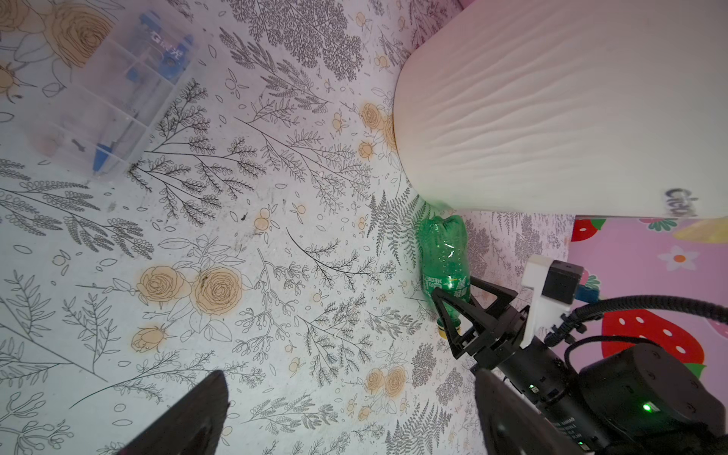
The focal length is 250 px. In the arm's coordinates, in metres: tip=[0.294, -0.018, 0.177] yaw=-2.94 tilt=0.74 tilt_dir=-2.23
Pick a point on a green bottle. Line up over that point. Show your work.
Green bottle: pixel (441, 234)
Spot straight below the gripper: (244, 297)
Offset right in the picture ≈ 0.229 m
Offset up in the picture ≈ 0.053 m
Picture right, in the arm's axes = (cos(yaw), sin(yaw)) = (cos(-2.94), sin(-2.94)) = (-0.980, -0.200)
Picture up, in the arm's axes = (-sin(yaw), cos(yaw)) = (0.200, -0.980)
Move = offset right × picture right + offset up × picture up = 0.229 × (-0.980, -0.200) + 0.053 × (0.200, -0.980) = (-0.214, -0.098) m
Goal = tip + move = (0.294, -0.018) + (-0.214, -0.098) = (0.080, -0.116) m
Length of the move = √((-0.214)² + (-0.098)²) = 0.235 m
Already lined up (within 0.02 m)? 0.235 ≥ 0.02, so no
